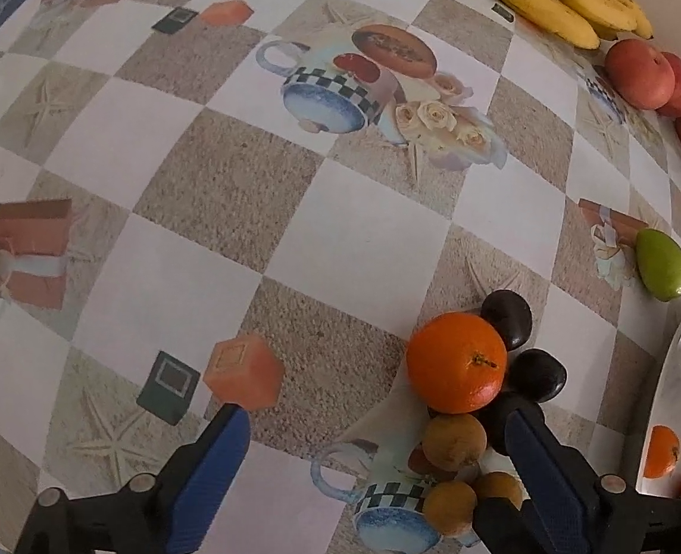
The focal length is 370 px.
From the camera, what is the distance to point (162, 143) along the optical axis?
14.6cm

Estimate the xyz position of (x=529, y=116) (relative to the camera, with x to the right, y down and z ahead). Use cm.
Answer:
(11.7, -10.5, 19.5)

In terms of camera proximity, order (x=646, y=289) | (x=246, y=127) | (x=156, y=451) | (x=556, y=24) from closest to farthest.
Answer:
(x=156, y=451) → (x=246, y=127) → (x=646, y=289) → (x=556, y=24)

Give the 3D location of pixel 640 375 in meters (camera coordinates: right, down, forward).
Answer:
(0.199, 0.062, 0.177)

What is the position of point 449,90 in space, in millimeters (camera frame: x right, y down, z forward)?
(60, -109, 185)

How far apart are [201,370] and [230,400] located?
0.016 metres

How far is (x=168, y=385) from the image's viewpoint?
4.97 inches

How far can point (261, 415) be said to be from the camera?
0.131 metres

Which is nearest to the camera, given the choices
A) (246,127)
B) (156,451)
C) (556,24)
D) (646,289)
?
(156,451)

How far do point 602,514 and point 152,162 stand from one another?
198 millimetres

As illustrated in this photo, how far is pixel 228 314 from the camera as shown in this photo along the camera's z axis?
0.137 m

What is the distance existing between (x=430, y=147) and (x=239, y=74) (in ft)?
0.344

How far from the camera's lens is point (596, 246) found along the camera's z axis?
0.186 m

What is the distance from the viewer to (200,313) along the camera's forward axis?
0.444ft

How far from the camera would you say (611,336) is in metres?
0.176

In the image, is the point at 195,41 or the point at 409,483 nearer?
the point at 409,483

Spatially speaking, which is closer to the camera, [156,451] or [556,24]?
[156,451]

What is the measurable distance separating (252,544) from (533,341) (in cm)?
16.2

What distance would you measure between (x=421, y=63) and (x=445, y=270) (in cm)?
12.6

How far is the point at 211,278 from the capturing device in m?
0.139

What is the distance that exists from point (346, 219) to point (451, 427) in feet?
0.312

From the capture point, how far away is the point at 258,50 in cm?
16.6
